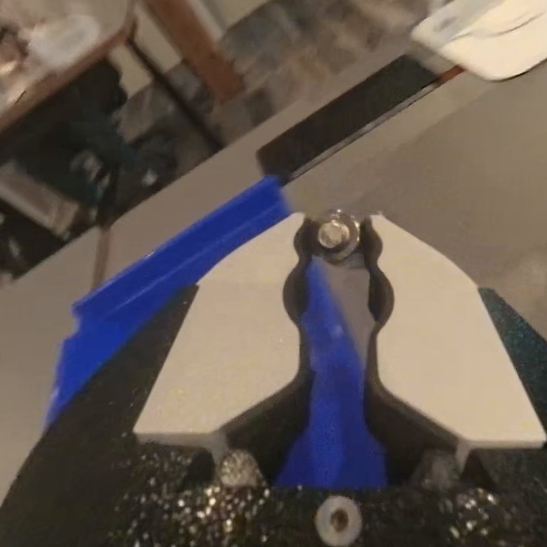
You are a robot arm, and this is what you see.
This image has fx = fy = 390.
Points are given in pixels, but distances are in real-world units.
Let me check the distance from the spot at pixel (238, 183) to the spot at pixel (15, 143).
154.0 cm.
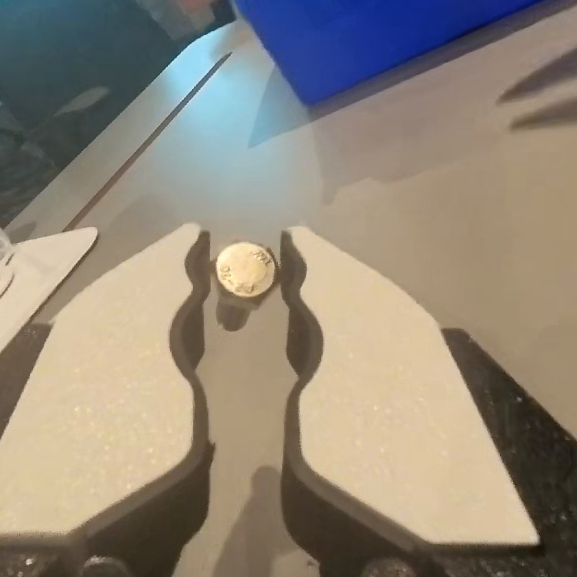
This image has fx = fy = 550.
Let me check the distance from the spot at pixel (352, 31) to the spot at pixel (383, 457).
36.2 cm.
